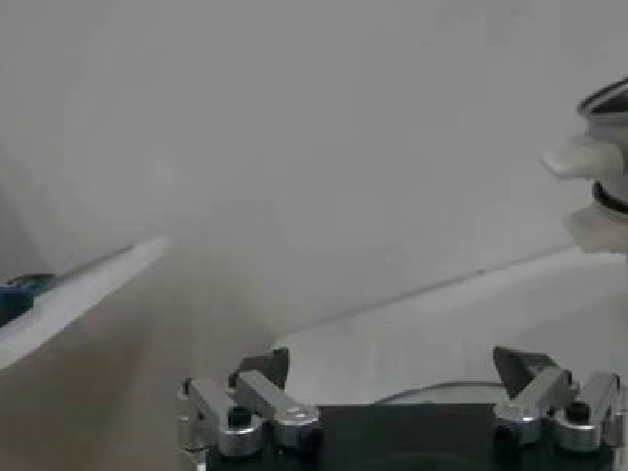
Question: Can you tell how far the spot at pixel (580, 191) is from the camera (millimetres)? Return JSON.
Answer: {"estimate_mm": 654}

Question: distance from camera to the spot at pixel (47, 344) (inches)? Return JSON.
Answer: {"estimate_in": 33.9}

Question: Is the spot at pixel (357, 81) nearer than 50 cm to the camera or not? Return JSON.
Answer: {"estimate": false}

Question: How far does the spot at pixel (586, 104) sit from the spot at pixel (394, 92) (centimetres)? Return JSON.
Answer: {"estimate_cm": 29.4}

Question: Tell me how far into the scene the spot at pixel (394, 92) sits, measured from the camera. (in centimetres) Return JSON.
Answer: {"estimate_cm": 66.1}

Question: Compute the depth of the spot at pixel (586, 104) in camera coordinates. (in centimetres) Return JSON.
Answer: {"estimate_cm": 40.5}

